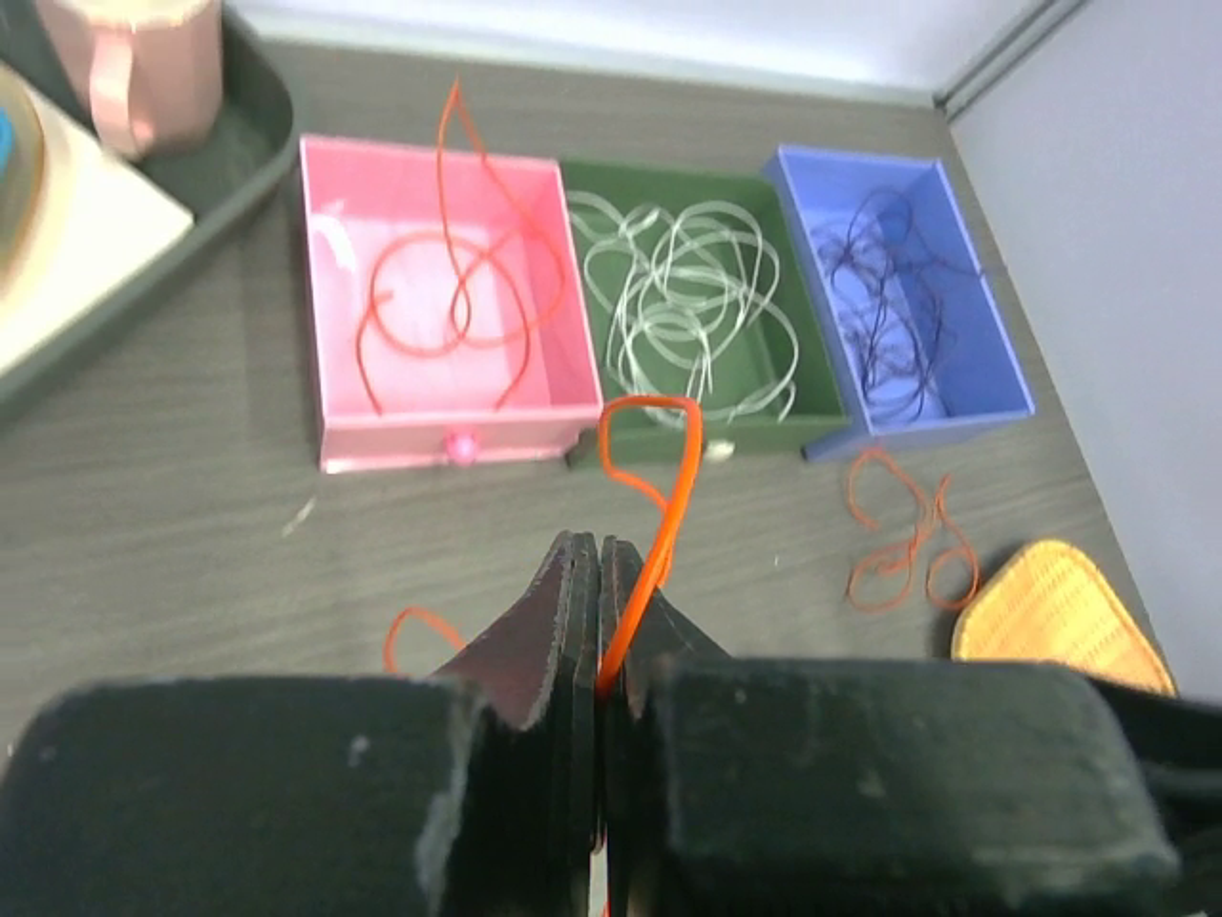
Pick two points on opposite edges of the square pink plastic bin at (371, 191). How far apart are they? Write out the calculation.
Real size ≈ 16.1 cm
Opposite edges: (312, 304), (581, 288)
Size in pixels = √((581 - 312)² + (304 - 288)²) = 269 px
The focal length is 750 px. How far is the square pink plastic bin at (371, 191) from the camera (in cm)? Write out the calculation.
Depth = focal length · real size / size in pixels = 750 · 16.1 / 269 = 44.9 cm
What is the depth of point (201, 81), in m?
0.40
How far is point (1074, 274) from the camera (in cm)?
72.5
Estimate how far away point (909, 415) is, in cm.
61.3
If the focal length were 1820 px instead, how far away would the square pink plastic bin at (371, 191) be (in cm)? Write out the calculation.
Depth = focal length · real size / size in pixels = 1820 · 16.1 / 269 = 108.9 cm
